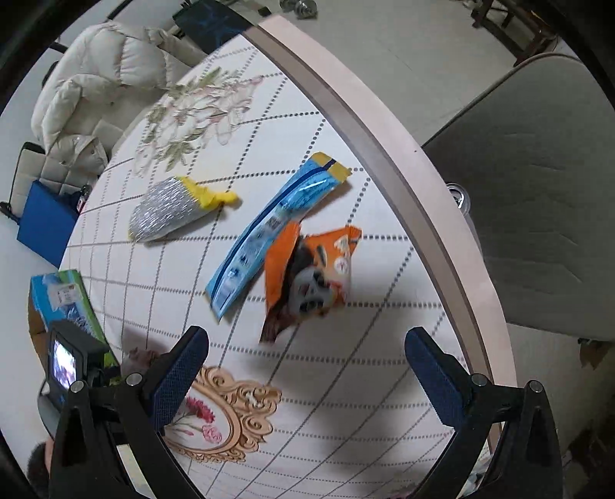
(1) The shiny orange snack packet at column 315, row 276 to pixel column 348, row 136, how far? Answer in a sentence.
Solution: They're about 123 mm apart.
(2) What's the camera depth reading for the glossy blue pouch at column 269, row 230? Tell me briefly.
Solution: Roughly 200 mm.
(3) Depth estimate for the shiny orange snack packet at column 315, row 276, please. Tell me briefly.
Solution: 198 mm, roughly.
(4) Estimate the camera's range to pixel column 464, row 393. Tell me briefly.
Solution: About 57 mm from the camera.
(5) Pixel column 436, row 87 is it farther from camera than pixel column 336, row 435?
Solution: Yep.
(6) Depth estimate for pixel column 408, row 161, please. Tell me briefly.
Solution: Roughly 175 mm.
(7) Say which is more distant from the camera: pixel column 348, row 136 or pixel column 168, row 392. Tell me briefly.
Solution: Pixel column 348, row 136, I'd say.
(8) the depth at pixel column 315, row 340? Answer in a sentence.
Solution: That's 206 mm.
